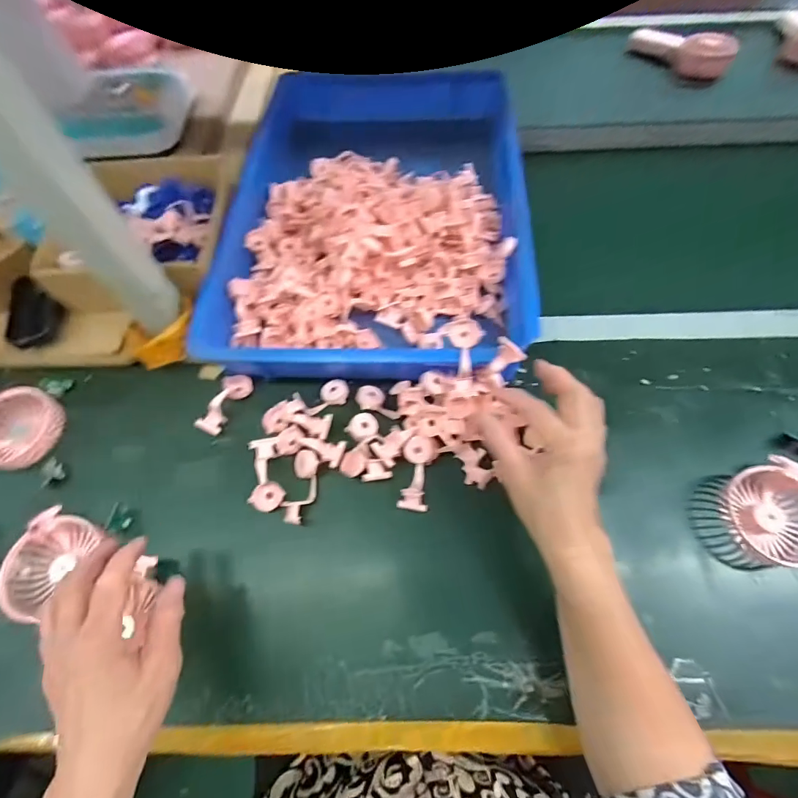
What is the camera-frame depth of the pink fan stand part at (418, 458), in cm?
43.9
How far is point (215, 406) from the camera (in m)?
0.475
